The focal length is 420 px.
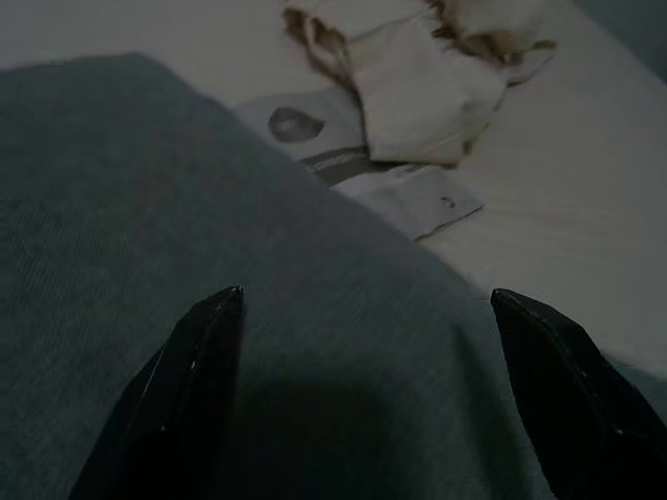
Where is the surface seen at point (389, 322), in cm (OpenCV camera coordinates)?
(1.8, 2.5, 13.6)

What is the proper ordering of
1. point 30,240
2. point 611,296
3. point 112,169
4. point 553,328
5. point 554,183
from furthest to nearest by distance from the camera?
1. point 554,183
2. point 611,296
3. point 112,169
4. point 30,240
5. point 553,328

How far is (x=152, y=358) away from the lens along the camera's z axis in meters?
0.079

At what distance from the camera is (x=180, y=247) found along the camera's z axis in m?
0.134

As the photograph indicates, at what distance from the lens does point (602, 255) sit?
0.358m

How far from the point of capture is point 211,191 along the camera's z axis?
157 mm

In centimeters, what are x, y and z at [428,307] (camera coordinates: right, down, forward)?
(3.2, 2.2, 14.4)

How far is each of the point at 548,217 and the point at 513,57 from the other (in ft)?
0.619

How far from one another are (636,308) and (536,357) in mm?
305

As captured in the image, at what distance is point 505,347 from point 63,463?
105 millimetres

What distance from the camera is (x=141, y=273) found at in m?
0.124

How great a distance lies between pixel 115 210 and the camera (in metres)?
0.136

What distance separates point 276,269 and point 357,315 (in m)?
0.030

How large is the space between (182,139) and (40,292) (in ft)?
0.285

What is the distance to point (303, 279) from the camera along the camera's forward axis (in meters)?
0.139

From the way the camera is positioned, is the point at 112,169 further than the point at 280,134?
No

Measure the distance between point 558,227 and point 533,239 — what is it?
0.112 feet

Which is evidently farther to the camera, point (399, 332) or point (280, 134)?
point (280, 134)

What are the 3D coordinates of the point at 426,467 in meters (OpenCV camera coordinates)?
(0.024, 0.058, 0.110)

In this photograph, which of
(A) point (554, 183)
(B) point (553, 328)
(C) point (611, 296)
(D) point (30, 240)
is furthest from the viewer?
(A) point (554, 183)

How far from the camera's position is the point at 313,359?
0.120 m

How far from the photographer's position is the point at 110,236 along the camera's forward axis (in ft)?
0.423

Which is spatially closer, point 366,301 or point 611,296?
point 366,301
